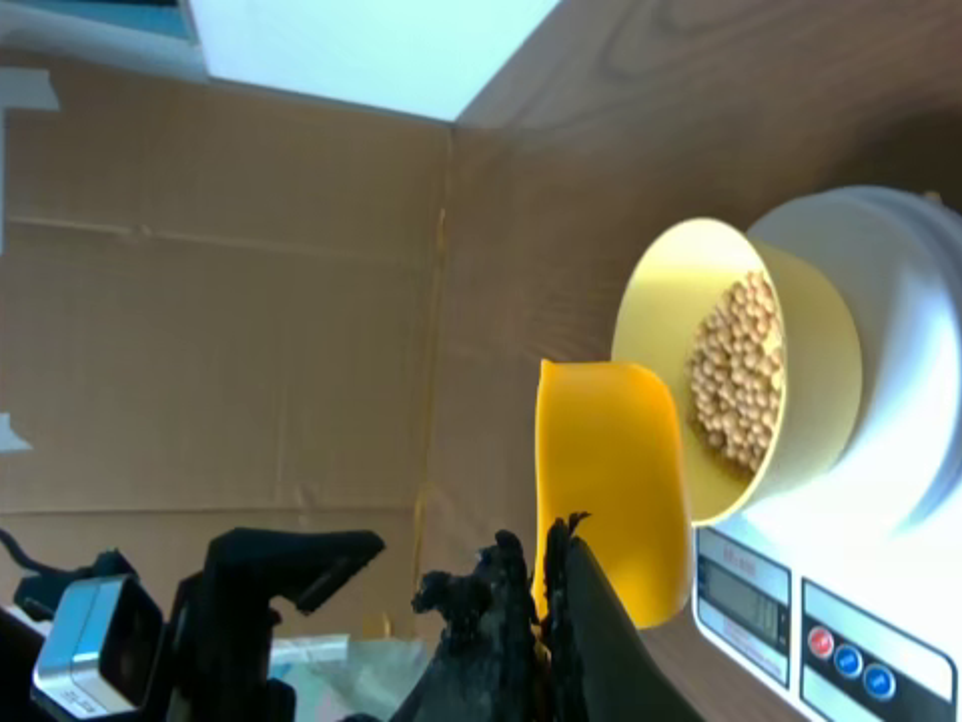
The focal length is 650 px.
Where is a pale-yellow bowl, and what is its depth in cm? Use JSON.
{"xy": [694, 261], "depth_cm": 27.9}
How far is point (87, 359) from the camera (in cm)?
86.6
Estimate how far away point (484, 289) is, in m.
0.796
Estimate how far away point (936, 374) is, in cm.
20.5
